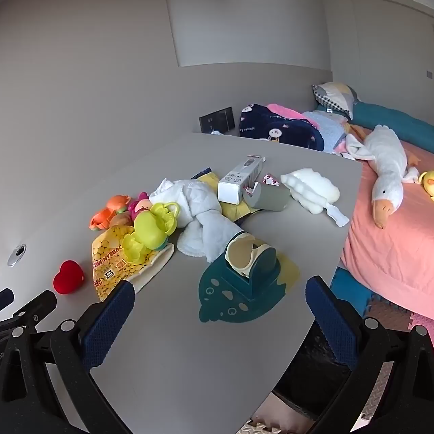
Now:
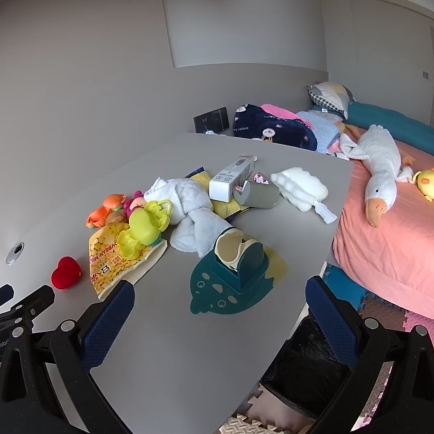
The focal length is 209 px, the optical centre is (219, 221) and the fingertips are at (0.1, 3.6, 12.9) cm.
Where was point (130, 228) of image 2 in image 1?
[135, 232]
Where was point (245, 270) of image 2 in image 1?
[257, 276]
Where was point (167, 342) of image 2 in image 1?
[174, 351]
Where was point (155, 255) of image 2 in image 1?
[162, 260]
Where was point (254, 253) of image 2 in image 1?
[266, 259]
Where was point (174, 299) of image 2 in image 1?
[182, 306]
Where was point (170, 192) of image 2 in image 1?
[177, 194]
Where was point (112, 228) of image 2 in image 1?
[116, 231]
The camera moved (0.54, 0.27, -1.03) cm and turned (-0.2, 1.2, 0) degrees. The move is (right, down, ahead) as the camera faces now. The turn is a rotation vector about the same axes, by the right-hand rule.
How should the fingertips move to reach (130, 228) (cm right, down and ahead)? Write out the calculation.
Match in image 1: (135, 232)
Lens distortion: small
With the camera's turn undone = (135, 232) rotated by (0.2, -1.2, 0) degrees = (130, 231)
Parallax in y = 231 - 228 = 3 px, too small to triangulate
Depth by eye ≈ 23.4 cm
Right of the camera ≈ -10.7 cm
Down from the camera ≈ 0.8 cm
Offset = (right, down, depth) - fingertips = (-10.7, 0.8, 23.4) - (0.1, 3.6, 12.9) = (-10.8, -2.8, 10.5) cm
If I closed now, would that point be between the fingertips? no
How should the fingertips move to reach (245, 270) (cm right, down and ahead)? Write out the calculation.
Match in image 1: (257, 276)
Lens distortion: small
With the camera's turn undone = (257, 276) rotated by (0.2, -1.2, 0) degrees = (252, 275)
Parallax in x = 252 - 245 = 7 px, too small to triangulate
Depth by eye ≈ 18.4 cm
Right of the camera = (x - centre x) × depth / focal length = (245 - 219) × 18.4 / 209 = 2.3 cm
Down from the camera = (y - centre y) × depth / focal length = (270 - 221) × 18.4 / 209 = 4.3 cm
Offset = (right, down, depth) - fingertips = (2.3, 4.3, 18.4) - (0.1, 3.6, 12.9) = (2.2, 0.7, 5.5) cm
If I closed now, would that point be between the fingertips? no
